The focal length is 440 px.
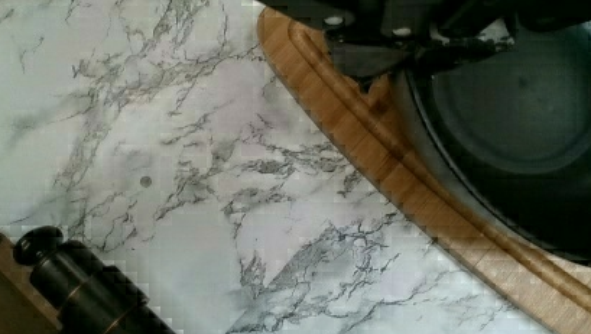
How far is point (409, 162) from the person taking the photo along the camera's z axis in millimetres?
223

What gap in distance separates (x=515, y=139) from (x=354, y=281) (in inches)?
4.24

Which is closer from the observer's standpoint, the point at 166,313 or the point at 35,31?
the point at 166,313

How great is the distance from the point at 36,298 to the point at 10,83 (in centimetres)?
12.9

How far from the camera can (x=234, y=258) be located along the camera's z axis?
24.1 cm

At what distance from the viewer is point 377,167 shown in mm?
224

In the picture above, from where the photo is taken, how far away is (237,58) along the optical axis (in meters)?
0.256

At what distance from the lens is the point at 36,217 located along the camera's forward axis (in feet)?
0.832

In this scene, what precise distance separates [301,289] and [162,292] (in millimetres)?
75

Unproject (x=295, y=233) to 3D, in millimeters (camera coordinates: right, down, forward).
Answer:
(0, 36, 241)

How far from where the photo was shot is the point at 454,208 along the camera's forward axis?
219mm

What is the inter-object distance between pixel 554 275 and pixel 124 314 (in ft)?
0.626

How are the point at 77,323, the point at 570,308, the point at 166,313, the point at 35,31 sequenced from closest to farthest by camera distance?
the point at 77,323
the point at 570,308
the point at 166,313
the point at 35,31

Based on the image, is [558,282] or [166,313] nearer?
[558,282]

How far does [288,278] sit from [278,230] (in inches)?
1.01

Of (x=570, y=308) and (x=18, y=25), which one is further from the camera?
(x=18, y=25)

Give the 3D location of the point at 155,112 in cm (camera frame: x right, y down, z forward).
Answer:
(-8.0, -3.1, 25.6)

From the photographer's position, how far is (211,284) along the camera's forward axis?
0.789 ft

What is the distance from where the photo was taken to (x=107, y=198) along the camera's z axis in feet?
0.826

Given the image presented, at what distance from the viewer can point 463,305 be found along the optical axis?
0.229m

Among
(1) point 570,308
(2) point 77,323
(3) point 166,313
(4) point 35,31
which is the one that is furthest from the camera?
(4) point 35,31

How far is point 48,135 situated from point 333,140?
0.541 ft

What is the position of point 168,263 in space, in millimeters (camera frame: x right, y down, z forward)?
(-69, 53, 244)
